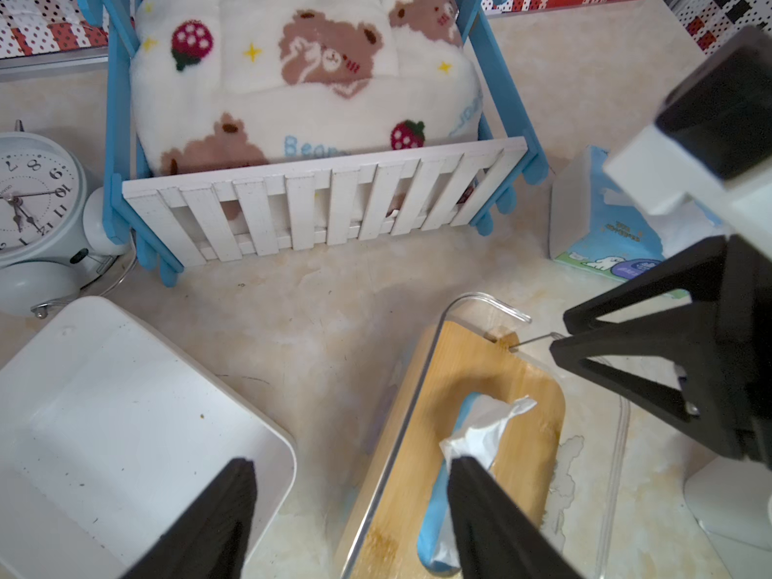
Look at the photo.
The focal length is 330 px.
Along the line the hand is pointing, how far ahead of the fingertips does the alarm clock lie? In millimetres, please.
175 mm

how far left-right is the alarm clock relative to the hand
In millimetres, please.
Left: 247 mm

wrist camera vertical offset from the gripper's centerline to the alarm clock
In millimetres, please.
Up: 27 mm

